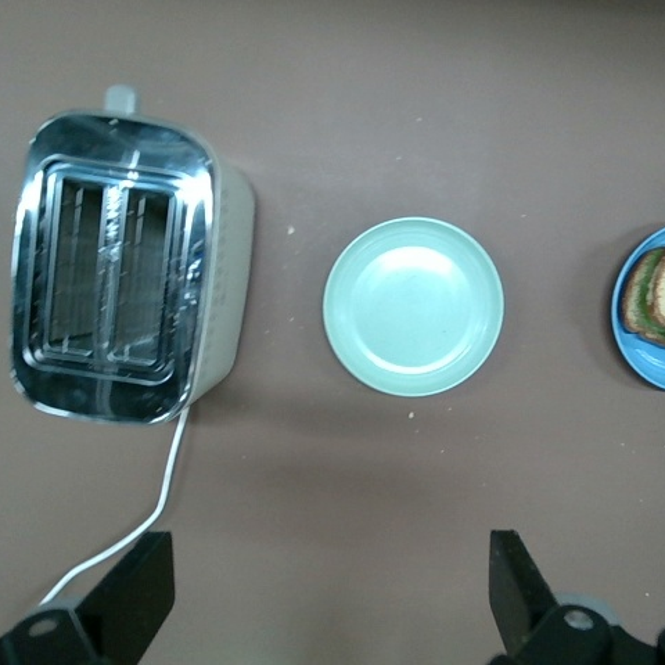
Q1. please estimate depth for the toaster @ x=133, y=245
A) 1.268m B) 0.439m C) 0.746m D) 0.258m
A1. B)

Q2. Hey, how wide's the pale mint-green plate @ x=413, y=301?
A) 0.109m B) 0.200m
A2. B)

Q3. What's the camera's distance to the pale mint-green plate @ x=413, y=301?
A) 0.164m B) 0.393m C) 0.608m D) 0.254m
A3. C)

